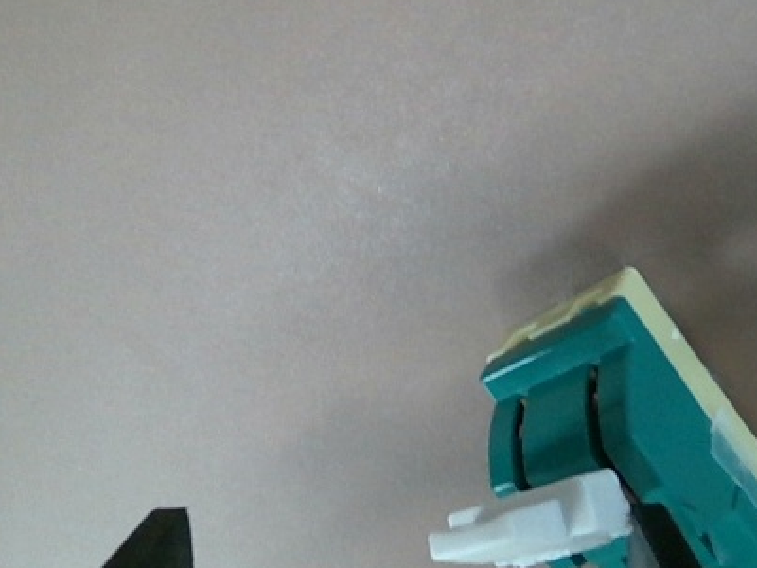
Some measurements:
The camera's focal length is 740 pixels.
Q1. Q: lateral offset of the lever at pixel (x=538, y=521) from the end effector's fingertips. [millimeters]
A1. right by 27

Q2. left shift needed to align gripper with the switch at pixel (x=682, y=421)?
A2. Nope.

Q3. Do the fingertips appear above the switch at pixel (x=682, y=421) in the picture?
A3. Nope.

